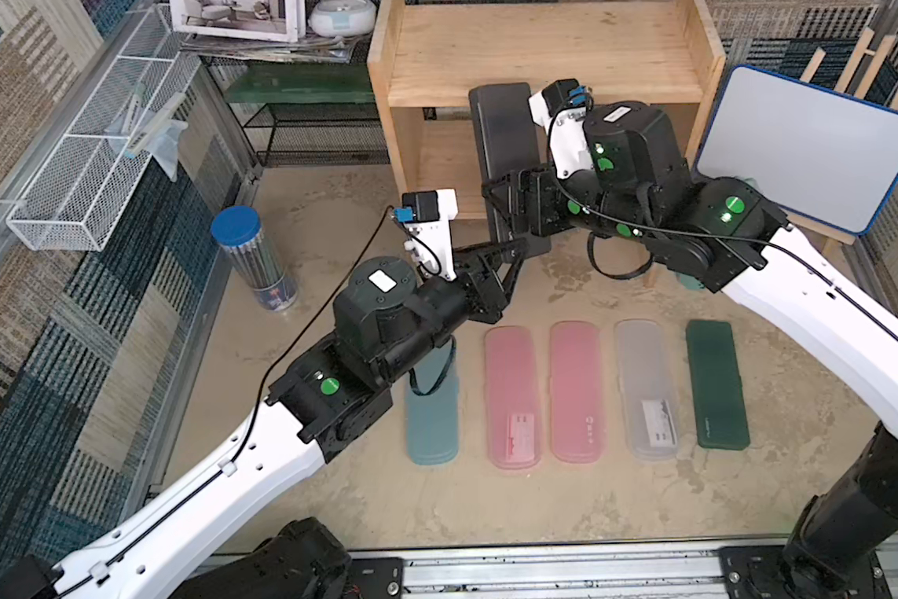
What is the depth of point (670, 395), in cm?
90.3
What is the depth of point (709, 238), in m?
0.45
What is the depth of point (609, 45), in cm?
76.3
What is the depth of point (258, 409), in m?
0.49
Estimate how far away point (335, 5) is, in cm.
93.3
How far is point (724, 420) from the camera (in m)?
0.86
